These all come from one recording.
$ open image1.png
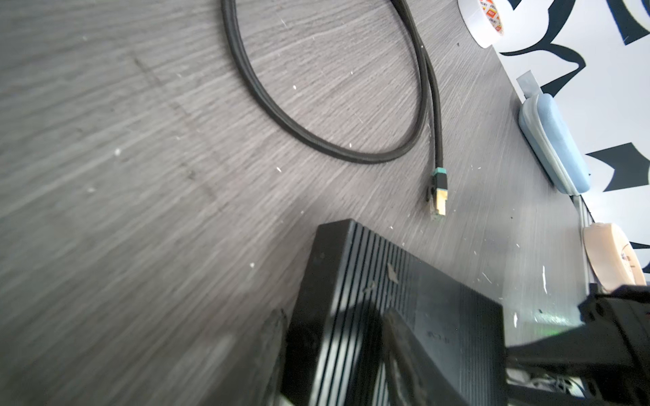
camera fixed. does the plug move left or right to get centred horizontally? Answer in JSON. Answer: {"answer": "left"}
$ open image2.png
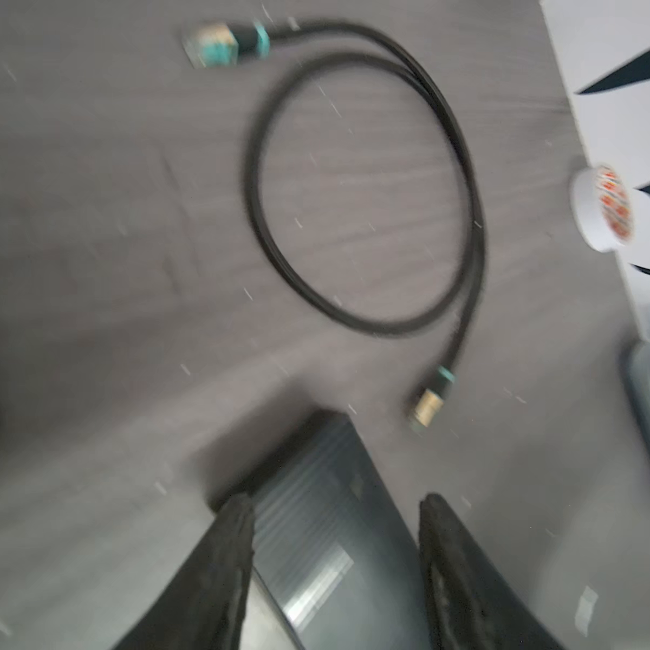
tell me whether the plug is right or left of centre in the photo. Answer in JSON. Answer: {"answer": "left"}
